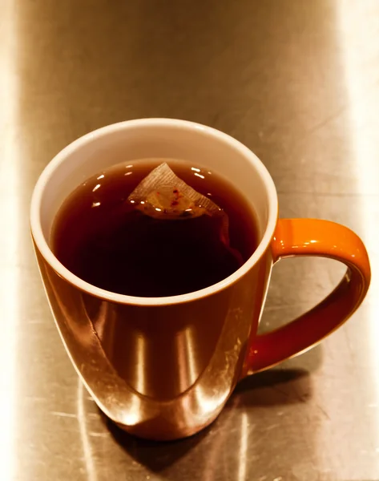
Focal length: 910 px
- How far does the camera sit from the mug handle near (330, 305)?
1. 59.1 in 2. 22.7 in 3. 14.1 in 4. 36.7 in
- 3.
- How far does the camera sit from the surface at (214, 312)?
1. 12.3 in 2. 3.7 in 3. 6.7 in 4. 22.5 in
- 1.
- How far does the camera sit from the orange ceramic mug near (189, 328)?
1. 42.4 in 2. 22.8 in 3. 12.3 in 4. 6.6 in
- 3.
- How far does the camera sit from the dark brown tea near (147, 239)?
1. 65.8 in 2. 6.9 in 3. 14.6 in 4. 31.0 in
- 3.
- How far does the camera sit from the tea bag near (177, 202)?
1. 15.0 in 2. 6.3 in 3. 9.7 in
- 1.
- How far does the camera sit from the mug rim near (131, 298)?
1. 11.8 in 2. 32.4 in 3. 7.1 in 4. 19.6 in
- 1.
